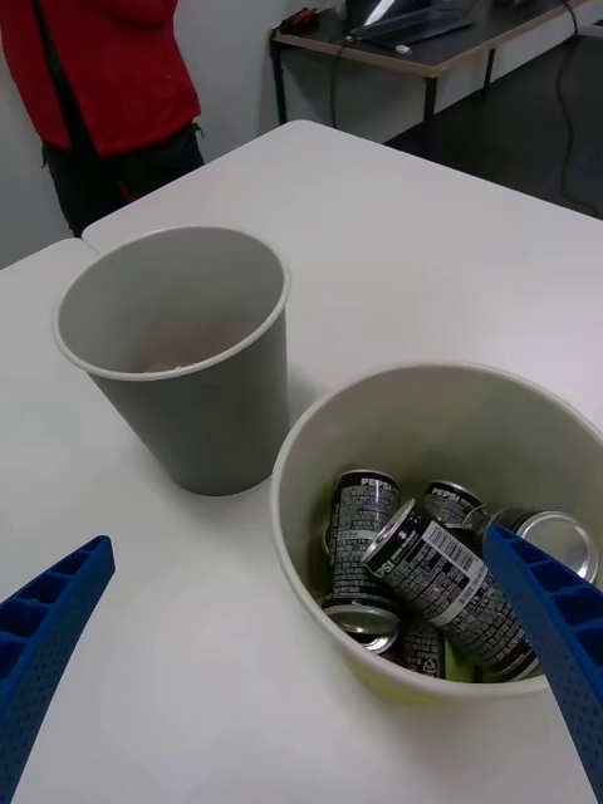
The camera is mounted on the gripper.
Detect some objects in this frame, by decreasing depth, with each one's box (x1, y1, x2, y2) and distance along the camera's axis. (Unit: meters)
- gray bucket: [54, 227, 290, 496]; 0.568 m
- light green bucket: [270, 364, 603, 705]; 0.361 m

